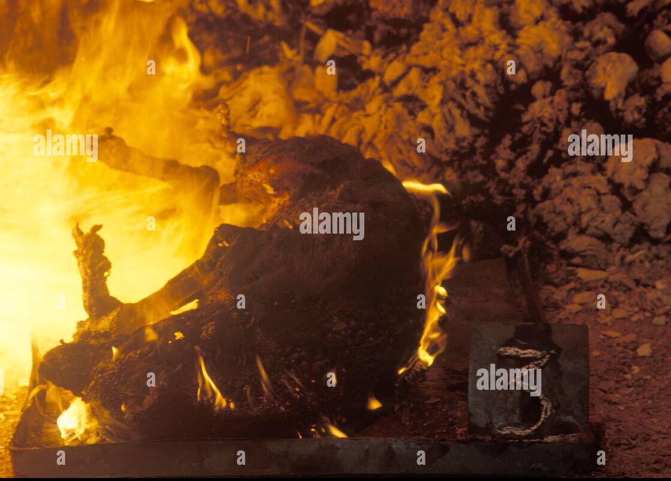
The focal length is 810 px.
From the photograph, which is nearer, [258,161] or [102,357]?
[102,357]

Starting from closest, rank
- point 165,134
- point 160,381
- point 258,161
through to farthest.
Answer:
point 160,381, point 258,161, point 165,134

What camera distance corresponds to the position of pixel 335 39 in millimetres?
6226

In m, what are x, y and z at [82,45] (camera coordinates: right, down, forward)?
(-1.87, -1.44, 6.04)

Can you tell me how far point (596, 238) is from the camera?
5270 mm

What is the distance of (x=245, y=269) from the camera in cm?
423

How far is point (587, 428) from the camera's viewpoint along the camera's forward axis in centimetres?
377

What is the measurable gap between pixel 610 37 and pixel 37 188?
4041 mm

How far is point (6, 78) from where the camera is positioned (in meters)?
5.87

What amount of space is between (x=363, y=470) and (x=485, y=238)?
2.13 m

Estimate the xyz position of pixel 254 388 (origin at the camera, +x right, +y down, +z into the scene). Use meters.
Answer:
(-0.39, 0.71, 3.91)

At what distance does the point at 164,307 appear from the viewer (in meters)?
4.32

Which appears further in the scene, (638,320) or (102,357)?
(638,320)

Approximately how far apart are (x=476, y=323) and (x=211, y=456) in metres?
1.39

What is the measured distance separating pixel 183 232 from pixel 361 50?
6.35 feet

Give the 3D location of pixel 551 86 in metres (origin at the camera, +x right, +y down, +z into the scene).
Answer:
(1.46, -1.04, 5.51)

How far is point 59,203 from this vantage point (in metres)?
5.67

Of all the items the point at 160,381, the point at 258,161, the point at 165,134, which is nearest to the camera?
the point at 160,381

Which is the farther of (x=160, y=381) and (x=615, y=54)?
(x=615, y=54)

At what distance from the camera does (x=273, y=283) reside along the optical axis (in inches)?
162

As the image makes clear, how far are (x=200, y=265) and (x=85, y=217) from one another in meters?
1.64

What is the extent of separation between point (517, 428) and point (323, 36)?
143 inches

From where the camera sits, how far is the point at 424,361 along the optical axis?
14.3 ft
